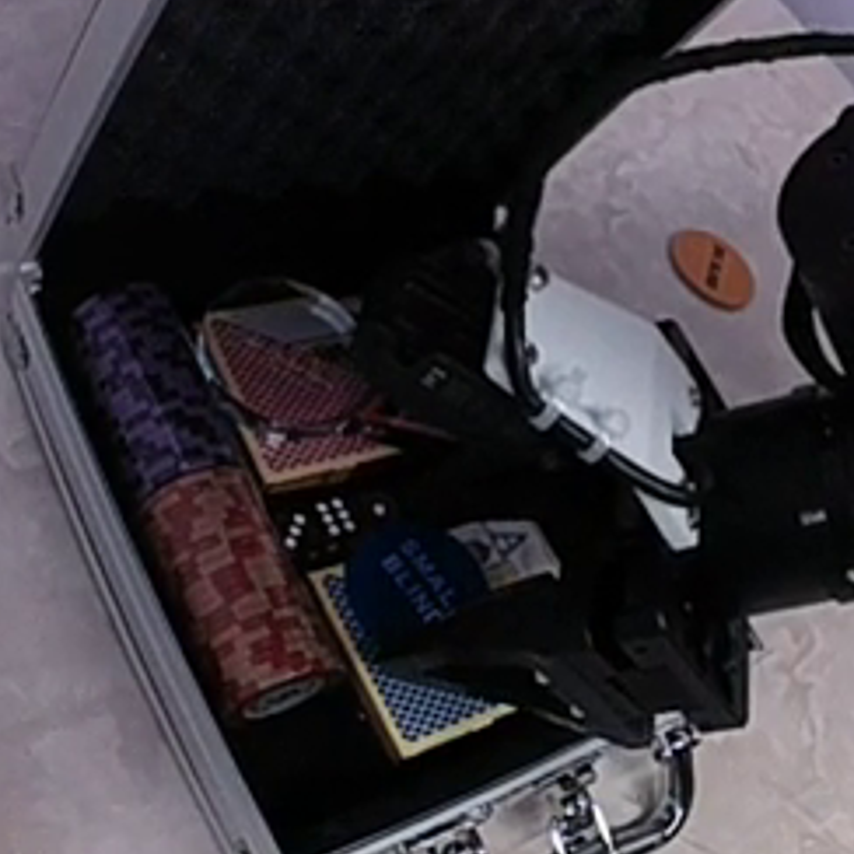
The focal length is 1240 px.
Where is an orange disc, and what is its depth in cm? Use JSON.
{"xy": [712, 271], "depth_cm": 61.6}
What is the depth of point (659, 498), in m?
0.29
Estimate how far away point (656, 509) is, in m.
0.30
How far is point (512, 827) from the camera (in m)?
0.37
